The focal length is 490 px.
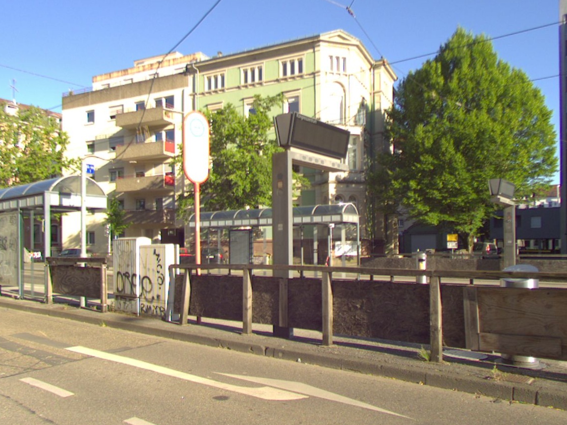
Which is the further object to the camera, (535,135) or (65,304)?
(535,135)

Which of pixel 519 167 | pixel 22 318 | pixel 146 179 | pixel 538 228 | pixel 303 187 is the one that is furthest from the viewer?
pixel 538 228

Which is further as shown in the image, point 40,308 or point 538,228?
point 538,228

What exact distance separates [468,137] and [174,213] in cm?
2325

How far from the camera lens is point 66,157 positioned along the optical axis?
46437 mm

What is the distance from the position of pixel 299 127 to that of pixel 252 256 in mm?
15669

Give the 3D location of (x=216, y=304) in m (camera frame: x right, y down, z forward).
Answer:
(-1.07, 1.42, 7.76)

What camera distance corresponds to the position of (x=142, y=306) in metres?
8.90

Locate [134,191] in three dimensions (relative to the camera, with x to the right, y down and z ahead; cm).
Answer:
(-1261, -173, 4102)

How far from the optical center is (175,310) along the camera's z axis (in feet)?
27.6

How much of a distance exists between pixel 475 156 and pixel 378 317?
84.0 ft

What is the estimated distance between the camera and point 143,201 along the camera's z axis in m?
44.7

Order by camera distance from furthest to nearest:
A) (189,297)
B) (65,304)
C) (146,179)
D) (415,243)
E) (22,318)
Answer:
(415,243) → (146,179) → (65,304) → (22,318) → (189,297)

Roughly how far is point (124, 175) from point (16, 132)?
31.0ft

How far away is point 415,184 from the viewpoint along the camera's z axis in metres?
30.1

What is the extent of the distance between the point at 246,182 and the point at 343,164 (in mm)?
22265

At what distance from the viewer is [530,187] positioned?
29453 millimetres

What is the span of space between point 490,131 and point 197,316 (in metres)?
25.1

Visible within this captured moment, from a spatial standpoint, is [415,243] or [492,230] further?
[492,230]

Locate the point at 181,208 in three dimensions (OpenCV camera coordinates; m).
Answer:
(-6.95, -0.27, 33.34)

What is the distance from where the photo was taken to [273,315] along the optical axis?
23.0ft

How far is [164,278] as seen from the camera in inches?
332

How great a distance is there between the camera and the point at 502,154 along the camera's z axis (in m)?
30.6
